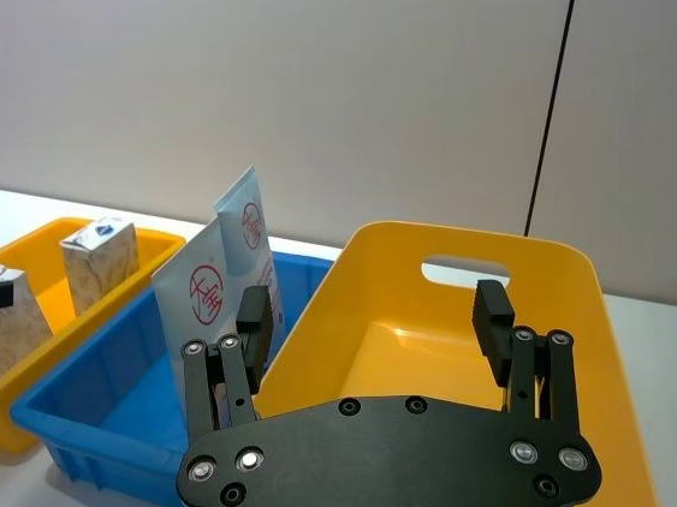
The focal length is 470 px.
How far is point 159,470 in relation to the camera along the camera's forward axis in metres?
0.289

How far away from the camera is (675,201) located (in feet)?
1.488

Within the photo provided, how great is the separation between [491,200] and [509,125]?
86 millimetres

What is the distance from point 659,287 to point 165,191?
2.101ft

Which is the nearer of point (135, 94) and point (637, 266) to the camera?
point (637, 266)

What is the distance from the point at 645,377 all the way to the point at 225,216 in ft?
1.306

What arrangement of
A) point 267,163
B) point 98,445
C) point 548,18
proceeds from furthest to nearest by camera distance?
1. point 267,163
2. point 548,18
3. point 98,445

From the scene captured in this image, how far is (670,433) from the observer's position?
0.374m

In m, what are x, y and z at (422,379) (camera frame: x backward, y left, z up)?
(-0.433, -0.078, -0.115)

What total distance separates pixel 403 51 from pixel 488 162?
146 millimetres

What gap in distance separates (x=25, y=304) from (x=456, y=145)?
427 mm

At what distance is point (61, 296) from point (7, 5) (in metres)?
0.382

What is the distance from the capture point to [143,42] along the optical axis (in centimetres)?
56.6

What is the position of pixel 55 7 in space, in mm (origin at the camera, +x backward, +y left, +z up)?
(-580, 345, 301)

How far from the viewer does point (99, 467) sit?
324mm

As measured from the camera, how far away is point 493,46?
17.29 inches

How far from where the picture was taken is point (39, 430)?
1.005ft

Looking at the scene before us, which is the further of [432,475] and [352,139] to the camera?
[352,139]

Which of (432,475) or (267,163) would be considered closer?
(432,475)

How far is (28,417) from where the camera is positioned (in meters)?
0.312

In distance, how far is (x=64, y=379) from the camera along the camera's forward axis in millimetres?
343

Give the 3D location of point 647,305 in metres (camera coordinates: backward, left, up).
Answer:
(-0.509, -0.343, -0.058)

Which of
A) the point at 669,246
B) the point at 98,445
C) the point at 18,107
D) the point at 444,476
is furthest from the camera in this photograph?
the point at 18,107
